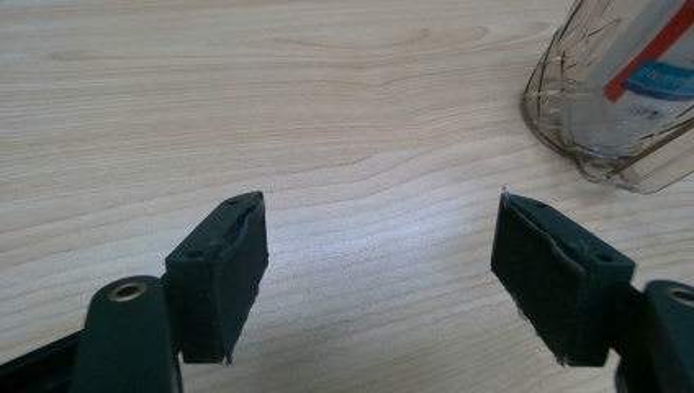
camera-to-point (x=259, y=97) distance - 18.4 cm
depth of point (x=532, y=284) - 8.0 cm
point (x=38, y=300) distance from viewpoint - 12.2 cm
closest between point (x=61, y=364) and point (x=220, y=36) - Point (x=61, y=364)
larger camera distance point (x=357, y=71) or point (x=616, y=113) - Point (x=357, y=71)
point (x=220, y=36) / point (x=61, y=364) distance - 19.3 cm
